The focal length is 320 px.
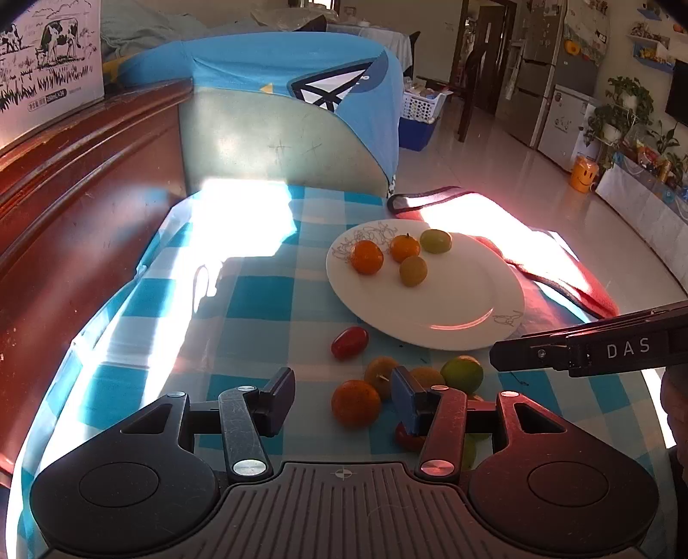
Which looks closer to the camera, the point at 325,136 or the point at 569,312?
the point at 569,312

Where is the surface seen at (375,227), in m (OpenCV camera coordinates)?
(0.035, -0.081, 0.366)

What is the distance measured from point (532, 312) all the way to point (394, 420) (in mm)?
204

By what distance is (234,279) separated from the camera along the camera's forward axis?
11.60 inches

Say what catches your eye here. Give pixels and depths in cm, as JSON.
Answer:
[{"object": "red cherry tomato", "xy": [349, 342], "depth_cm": 23.5}, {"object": "checked desk", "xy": [258, 301], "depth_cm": 27.5}, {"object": "white plate", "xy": [452, 301], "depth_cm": 29.2}, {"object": "orange fruit", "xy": [356, 403], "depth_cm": 18.9}, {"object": "red towel", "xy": [559, 275], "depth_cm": 32.7}]

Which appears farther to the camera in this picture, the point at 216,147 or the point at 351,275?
the point at 216,147

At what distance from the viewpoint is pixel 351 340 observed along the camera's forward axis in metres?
0.236

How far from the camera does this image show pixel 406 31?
125.45 inches

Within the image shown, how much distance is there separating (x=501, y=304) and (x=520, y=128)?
10.875ft

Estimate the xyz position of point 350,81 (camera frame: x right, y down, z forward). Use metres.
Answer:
(0.006, -0.279, 0.347)

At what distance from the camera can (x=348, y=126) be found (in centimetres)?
39.0

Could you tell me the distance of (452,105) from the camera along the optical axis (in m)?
2.817

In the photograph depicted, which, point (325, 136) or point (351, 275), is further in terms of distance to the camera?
point (325, 136)

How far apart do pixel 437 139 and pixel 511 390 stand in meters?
2.157

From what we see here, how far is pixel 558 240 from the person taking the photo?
446mm

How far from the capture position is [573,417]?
0.210 m

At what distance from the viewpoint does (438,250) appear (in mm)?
343

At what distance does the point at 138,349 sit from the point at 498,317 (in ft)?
1.035
